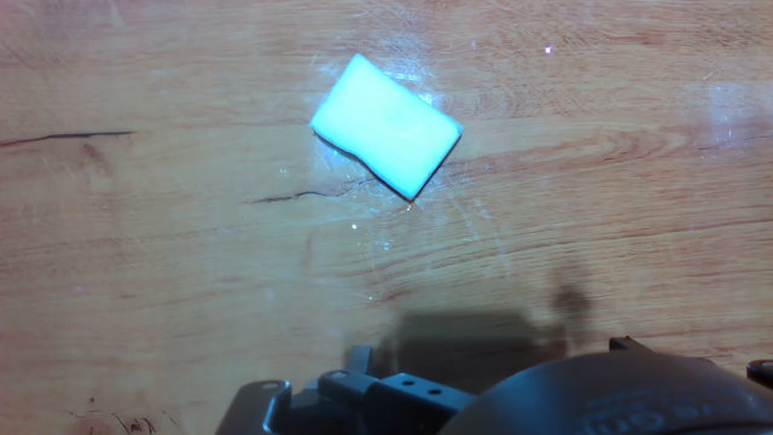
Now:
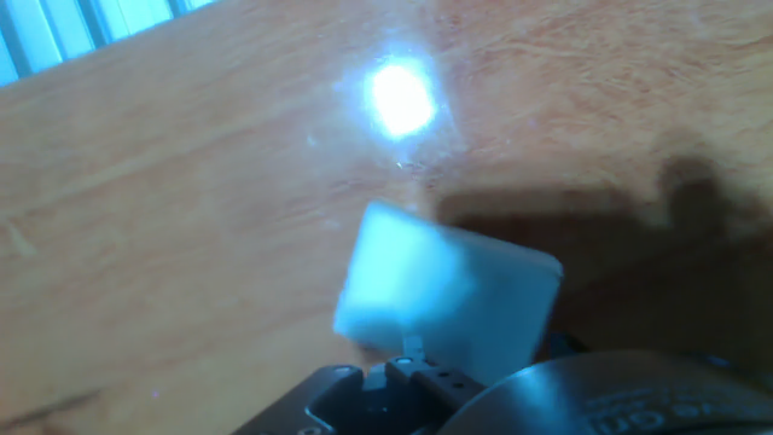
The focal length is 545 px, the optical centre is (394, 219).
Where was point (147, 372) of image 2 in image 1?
[171, 130]
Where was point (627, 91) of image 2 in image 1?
[535, 42]
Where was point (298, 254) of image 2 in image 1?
[300, 81]
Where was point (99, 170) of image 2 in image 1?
out of view
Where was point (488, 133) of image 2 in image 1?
[444, 41]
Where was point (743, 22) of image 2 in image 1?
[615, 22]
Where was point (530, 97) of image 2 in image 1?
[476, 27]
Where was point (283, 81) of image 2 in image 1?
out of view
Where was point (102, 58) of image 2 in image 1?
out of view
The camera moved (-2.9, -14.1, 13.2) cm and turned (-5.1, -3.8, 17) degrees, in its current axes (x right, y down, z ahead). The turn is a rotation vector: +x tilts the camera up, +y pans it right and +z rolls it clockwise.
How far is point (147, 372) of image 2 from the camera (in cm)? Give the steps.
In image 1: (171, 130)
Lens distortion: small
Corrected for the turn = (171, 130) rotated by (5.1, 3.8, -17) degrees = (186, 147)
Disparity in y = 147 - 372 = -225 px
Pixels from centre = 147 - 219 = -72 px
Depth = (focal length * move down - pixels from centre * move ahead) / disparity = (545 * (-14.1) - (-72) * 13.2) / (-225) = (-7684.5 - (-950.4)) / (-225) = -6734.1 / (-225) = 29.9 cm
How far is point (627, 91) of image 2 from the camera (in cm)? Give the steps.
In image 1: (535, 42)
Lens distortion: small
Corrected for the turn = (535, 42) rotated by (5.1, 3.8, -17) degrees = (511, -58)
Disparity in y = -58 - 91 = -149 px
Pixels from centre = -58 - 219 = -277 px
Depth = (focal length * move down - pixels from centre * move ahead) / disparity = (545 * (-14.1) - (-277) * 13.2) / (-149) = (-7684.5 - (-3656.4)) / (-149) = -4028.1 / (-149) = 27.0 cm
